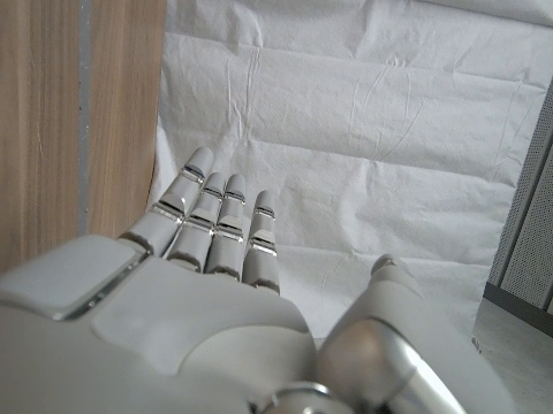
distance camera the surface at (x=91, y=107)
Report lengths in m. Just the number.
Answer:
0.314
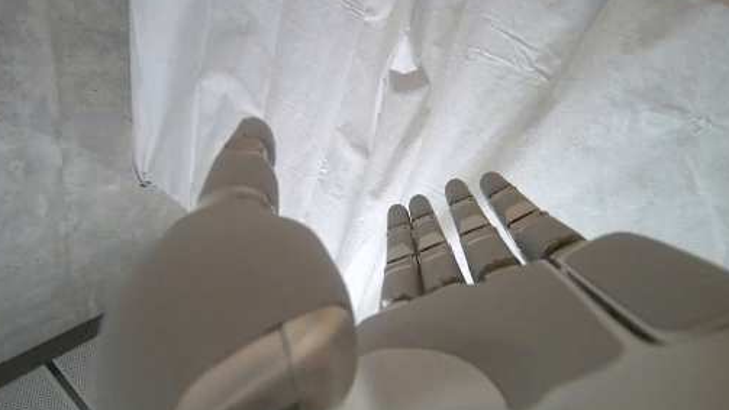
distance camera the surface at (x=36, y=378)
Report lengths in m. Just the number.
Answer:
1.211
